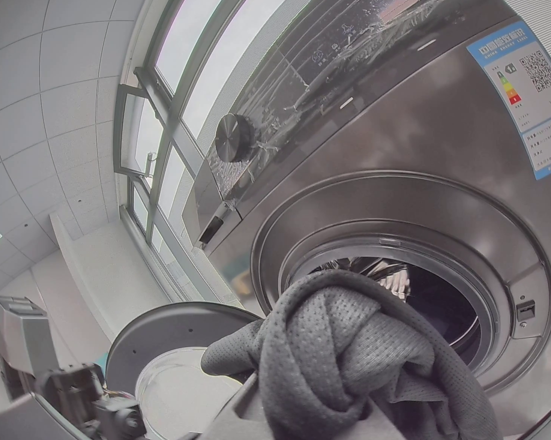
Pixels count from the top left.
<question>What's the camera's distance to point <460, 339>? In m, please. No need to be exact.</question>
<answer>0.19m.</answer>
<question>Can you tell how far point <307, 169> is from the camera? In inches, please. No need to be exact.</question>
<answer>7in.</answer>
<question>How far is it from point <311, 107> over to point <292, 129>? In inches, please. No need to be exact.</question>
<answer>1in.</answer>
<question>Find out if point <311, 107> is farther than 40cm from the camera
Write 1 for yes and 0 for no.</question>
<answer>0</answer>
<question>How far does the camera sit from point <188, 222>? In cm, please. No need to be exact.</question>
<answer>41cm.</answer>
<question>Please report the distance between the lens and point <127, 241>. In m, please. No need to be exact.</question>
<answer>3.26m.</answer>
